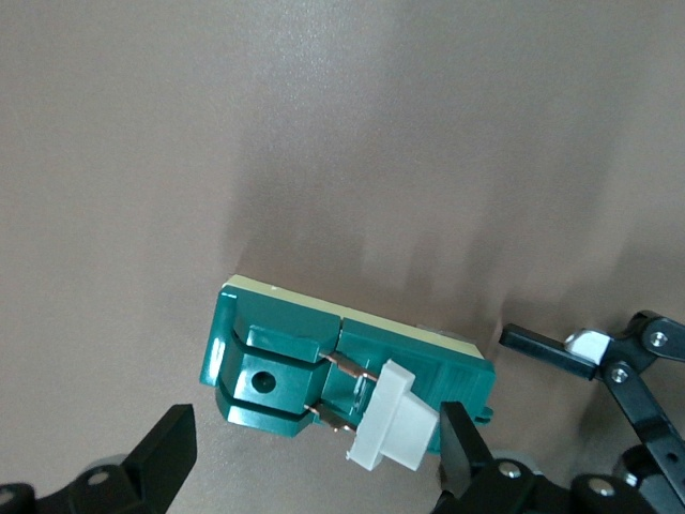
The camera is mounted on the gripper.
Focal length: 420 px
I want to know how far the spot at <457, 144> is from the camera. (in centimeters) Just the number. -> 17.9
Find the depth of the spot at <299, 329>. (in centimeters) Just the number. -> 15.2
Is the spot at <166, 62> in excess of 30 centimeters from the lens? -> nope
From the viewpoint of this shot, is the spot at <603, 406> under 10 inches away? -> yep
